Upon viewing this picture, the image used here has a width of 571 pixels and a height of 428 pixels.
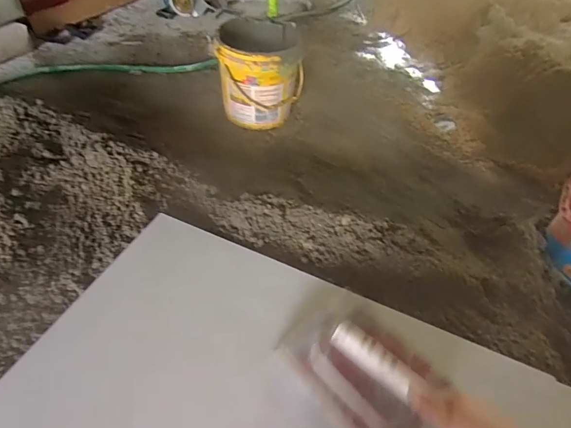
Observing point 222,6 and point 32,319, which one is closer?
point 32,319

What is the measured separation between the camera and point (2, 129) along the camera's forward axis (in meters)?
0.880

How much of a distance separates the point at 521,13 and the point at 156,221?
1651 mm

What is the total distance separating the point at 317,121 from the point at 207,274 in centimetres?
71.1

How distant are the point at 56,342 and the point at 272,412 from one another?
350 mm

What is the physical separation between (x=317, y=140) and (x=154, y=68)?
675 millimetres

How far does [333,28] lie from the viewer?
1.683 meters

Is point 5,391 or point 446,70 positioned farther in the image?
point 446,70

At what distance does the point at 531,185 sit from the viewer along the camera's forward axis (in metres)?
1.037

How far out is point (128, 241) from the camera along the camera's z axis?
0.711 m

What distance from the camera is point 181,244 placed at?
2.195 ft

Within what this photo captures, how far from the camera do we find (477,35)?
1.420m

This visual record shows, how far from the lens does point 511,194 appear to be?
102.4 centimetres

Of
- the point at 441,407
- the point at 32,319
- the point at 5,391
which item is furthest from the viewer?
the point at 32,319

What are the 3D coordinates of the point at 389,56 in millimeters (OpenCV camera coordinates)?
(417, -636, 1518)

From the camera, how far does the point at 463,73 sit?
4.175 ft

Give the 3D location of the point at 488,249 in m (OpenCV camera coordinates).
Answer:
(0.469, 0.082, 0.867)

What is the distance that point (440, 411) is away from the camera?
45.0 centimetres

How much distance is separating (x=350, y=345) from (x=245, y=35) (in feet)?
2.867

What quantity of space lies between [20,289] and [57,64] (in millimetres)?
1004

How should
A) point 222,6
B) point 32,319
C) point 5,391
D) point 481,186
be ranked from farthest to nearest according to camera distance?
point 222,6
point 481,186
point 32,319
point 5,391

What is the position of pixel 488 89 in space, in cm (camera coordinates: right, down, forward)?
(67.1, -41.1, 124.0)

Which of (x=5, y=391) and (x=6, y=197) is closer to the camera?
(x=5, y=391)
